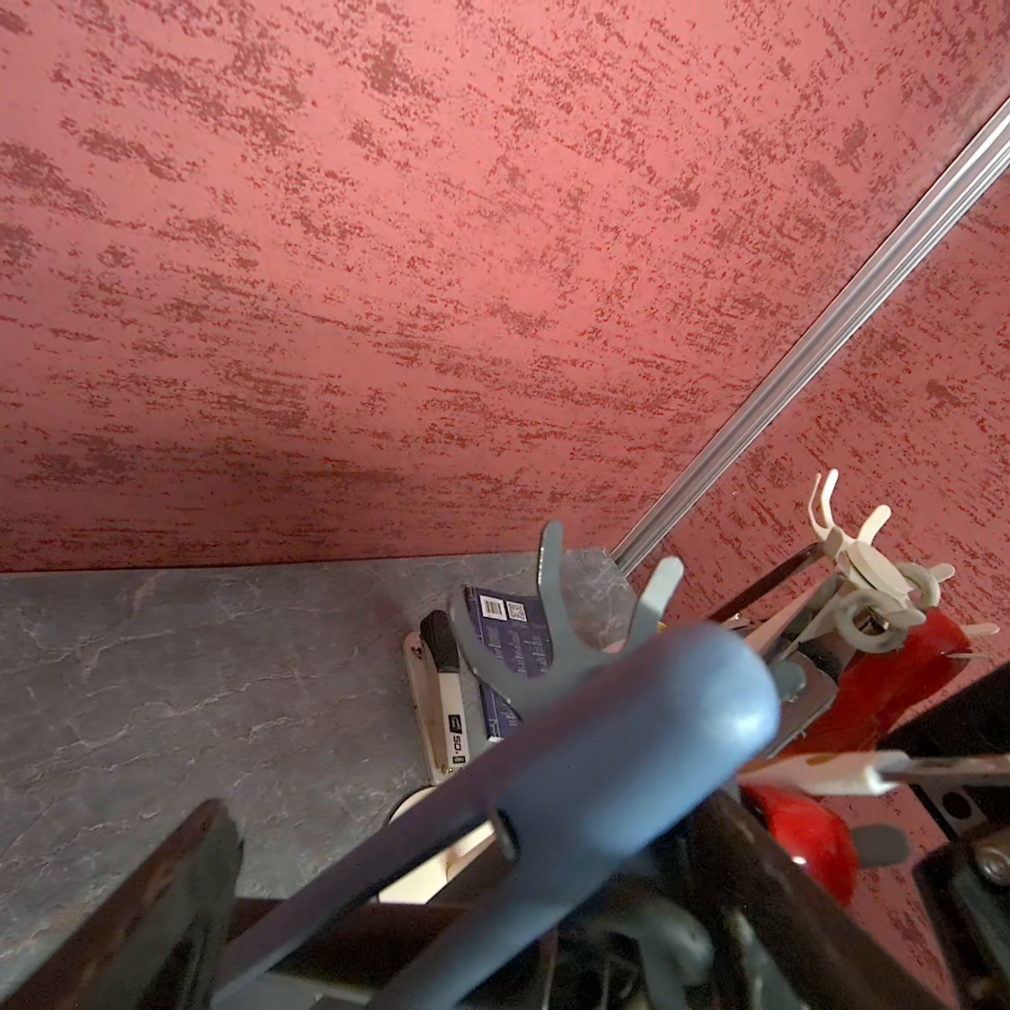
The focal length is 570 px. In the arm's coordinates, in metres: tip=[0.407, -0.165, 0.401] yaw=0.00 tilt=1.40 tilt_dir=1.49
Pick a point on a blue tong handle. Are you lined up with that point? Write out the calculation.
Blue tong handle: pixel (640, 725)
Where the gripper would land if it went straight down: (463, 821)
Gap right in the picture ≈ 0.006 m
Gap up in the picture ≈ -0.004 m
Picture right, in the arm's axes = (cos(yaw), sin(yaw)) = (cos(0.00), sin(0.00)) = (1.000, 0.000)
Picture up, in the arm's axes = (-sin(yaw), cos(yaw)) = (0.000, 1.000)
Move = gap right × picture right + gap up × picture up = 0.006 × (1.000, 0.000) + (-0.004) × (0.000, 1.000) = (0.006, -0.004) m
New position = tip + move = (0.407, -0.165) + (0.006, -0.004) = (0.413, -0.169) m
Length of the move = √(0.006² + (-0.004)²) = 0.007 m
Lined up (within 0.02 m)? 0.007 < 0.02, so yes
